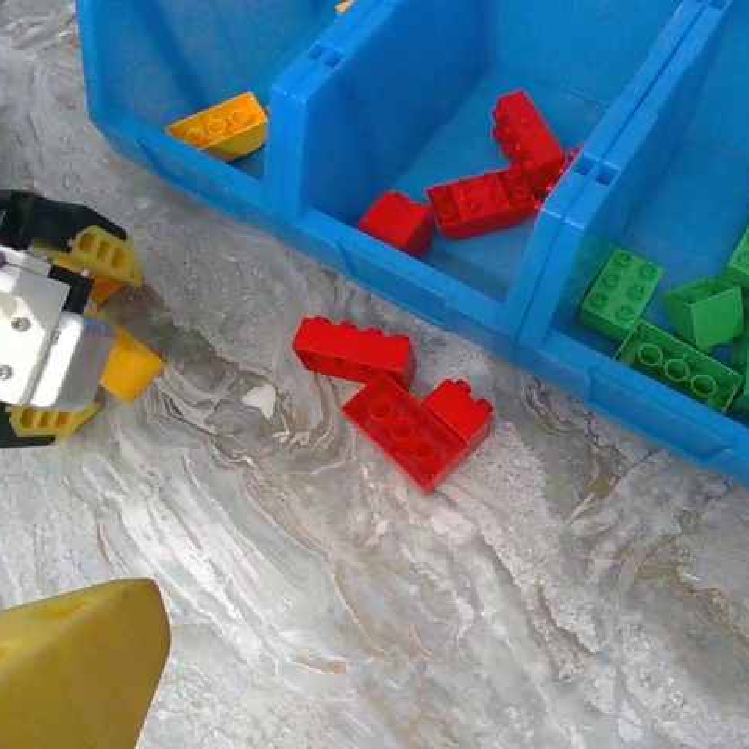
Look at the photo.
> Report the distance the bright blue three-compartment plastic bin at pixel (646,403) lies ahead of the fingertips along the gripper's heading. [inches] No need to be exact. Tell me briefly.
Looks like 7 inches.
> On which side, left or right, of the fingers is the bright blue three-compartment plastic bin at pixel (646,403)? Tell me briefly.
Right, as far as I can tell.
